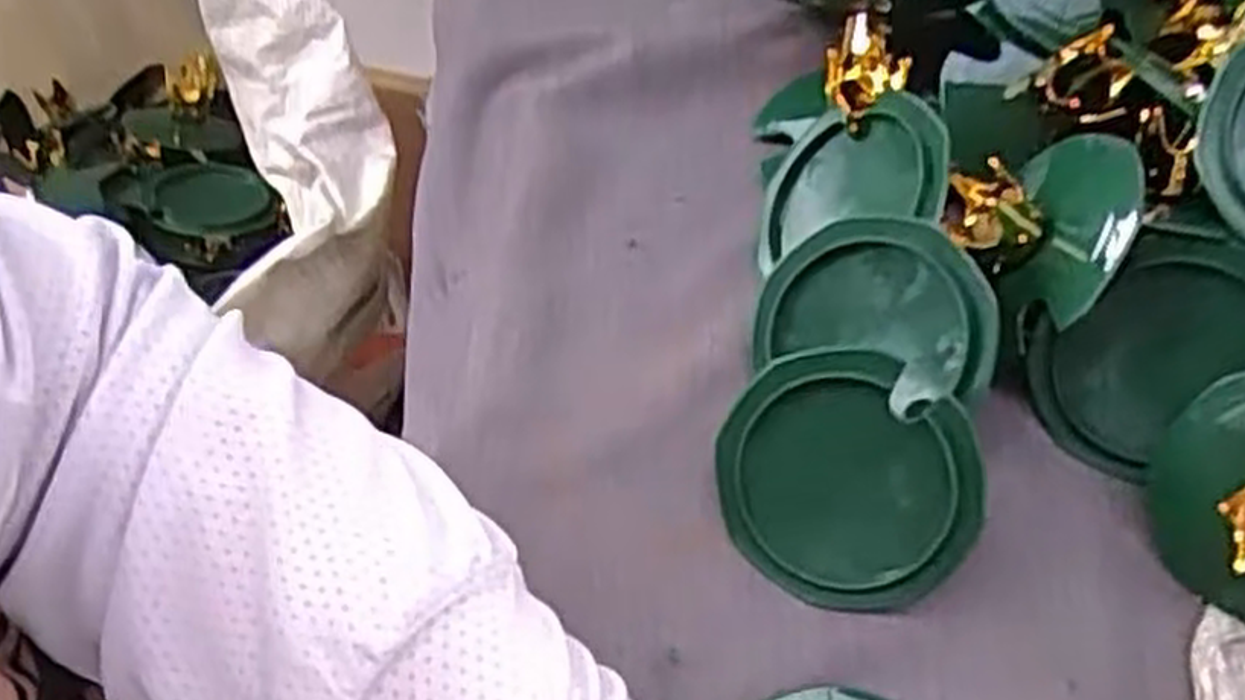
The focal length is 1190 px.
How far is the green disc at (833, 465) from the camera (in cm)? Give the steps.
Opposite edges: (716, 482), (985, 482)
Real size ≈ 7.7 cm
Size in the image = 985 - 716 = 269 px
Depth = focal length · real size / size in the image = 1190 · 7.7 / 269 = 34.1 cm
